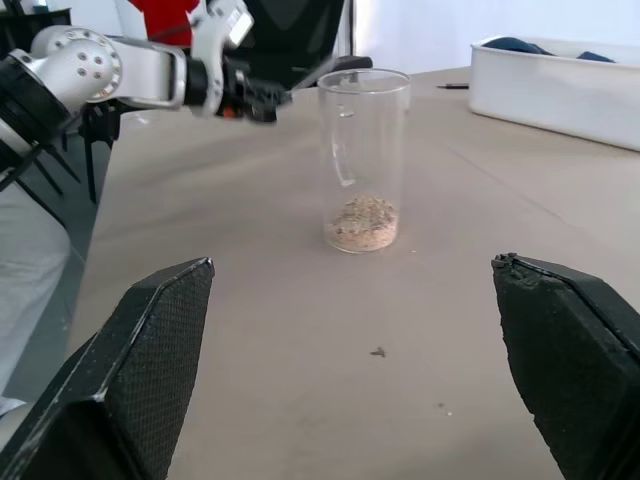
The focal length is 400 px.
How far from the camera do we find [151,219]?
1.162 ft

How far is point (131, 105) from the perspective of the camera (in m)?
0.334

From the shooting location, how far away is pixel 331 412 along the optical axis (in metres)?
0.191

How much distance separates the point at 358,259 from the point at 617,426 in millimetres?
232

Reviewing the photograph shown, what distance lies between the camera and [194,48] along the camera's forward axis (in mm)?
357

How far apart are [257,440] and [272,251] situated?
14.8 centimetres

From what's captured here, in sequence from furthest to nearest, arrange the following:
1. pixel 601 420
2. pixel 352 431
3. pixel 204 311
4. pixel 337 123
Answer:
1. pixel 337 123
2. pixel 352 431
3. pixel 204 311
4. pixel 601 420

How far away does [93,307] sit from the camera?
26.7 centimetres

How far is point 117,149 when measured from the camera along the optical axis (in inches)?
19.86

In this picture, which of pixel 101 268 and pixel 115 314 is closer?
pixel 115 314

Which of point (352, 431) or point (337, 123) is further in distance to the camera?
point (337, 123)

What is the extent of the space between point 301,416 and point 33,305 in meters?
0.807

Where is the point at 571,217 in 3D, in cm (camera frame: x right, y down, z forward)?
(20.8, -1.8, 31.7)

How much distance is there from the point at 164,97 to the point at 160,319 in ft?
1.047

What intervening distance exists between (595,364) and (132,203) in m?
0.392

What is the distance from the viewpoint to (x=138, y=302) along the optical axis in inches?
2.76

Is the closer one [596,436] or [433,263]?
[596,436]

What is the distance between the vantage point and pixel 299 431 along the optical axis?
18.5cm

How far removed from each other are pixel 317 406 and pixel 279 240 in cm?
14.8

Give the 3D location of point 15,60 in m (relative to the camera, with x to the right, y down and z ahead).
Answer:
(-0.213, -0.129, 0.282)

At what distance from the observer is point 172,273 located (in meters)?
0.083

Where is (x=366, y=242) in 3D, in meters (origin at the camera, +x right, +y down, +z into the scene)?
(0.039, 0.002, 0.298)

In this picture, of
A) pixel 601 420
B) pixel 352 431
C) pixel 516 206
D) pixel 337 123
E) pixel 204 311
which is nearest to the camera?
pixel 601 420
